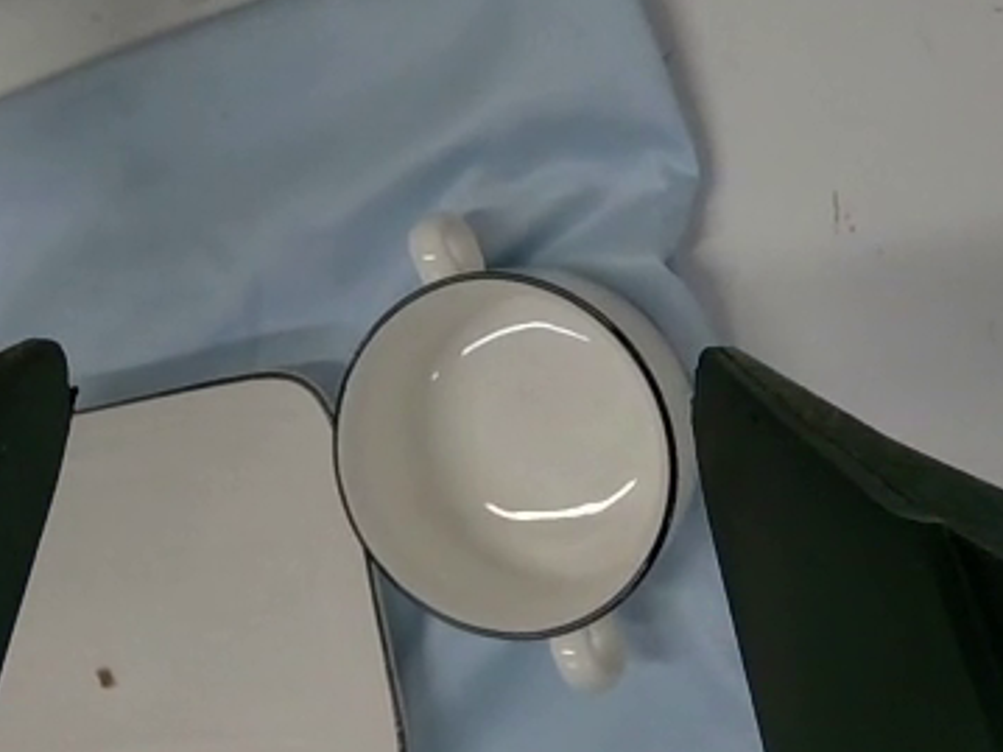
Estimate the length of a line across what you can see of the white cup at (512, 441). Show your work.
True size: about 11.0 cm
Opposite edges: (433, 613), (585, 283)
Apparent size = sqrt((585 - 433)^2 + (613 - 283)^2) = 363 px
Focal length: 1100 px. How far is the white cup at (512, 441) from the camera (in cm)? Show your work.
Depth = focal length * true size / apparent size = 1100 * 11.0 / 363 = 33.3 cm
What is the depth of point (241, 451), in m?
0.390
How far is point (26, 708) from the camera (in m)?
0.436
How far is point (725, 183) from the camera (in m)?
0.345
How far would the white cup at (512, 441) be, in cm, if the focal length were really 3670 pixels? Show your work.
Depth = focal length * true size / apparent size = 3670 * 11.0 / 363 = 111.2 cm
